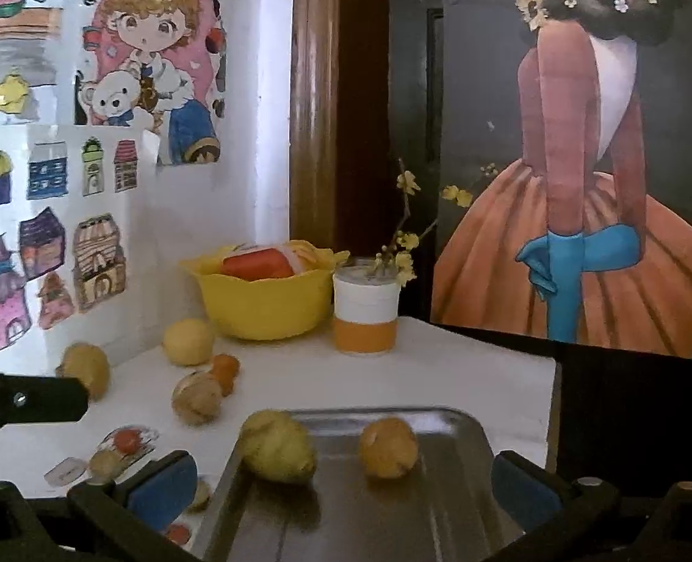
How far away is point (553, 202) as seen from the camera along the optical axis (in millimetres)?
786

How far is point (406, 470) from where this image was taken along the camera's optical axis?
0.309 m

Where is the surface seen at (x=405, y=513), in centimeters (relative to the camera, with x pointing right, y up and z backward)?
(4.2, -15.8, -28.2)

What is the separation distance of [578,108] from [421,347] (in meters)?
0.552

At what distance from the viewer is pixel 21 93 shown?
1.126 ft

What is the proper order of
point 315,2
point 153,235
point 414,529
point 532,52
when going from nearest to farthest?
point 414,529 < point 153,235 < point 315,2 < point 532,52

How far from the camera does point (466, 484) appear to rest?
1.007ft

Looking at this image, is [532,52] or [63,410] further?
[532,52]

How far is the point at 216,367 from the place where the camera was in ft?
1.527

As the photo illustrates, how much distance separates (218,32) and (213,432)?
55.2cm

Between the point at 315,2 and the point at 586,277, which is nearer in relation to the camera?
the point at 315,2

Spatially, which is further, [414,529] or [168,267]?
[168,267]

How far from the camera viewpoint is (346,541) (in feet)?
0.849

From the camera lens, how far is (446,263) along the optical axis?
34.52 inches

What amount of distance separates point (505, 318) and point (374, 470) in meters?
0.633

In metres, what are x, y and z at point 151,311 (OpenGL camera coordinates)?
(-0.253, -0.034, -0.557)

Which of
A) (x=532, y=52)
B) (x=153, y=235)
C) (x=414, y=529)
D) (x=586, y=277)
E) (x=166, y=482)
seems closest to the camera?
(x=166, y=482)

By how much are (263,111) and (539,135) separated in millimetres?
491

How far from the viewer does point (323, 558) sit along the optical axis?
244 mm

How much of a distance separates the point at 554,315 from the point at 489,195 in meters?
0.266

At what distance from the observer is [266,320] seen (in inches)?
21.55

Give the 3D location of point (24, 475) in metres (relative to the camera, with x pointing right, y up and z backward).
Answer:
(-0.276, -0.154, -0.290)

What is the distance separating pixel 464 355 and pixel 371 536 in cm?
33.1
